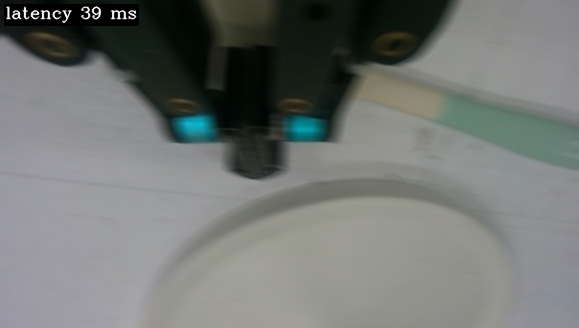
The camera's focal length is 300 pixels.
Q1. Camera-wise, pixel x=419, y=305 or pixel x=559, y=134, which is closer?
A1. pixel x=559, y=134

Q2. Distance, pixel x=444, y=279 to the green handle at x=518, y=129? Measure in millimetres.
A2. 82 millimetres

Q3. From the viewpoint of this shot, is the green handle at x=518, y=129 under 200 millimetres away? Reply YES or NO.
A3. YES

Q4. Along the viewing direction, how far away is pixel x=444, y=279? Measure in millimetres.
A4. 154 millimetres

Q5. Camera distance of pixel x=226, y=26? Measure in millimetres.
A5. 85 millimetres

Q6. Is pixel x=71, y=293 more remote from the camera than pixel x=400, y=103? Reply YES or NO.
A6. YES

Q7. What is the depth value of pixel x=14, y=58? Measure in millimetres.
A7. 92 millimetres

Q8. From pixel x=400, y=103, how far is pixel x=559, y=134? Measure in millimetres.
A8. 77 millimetres

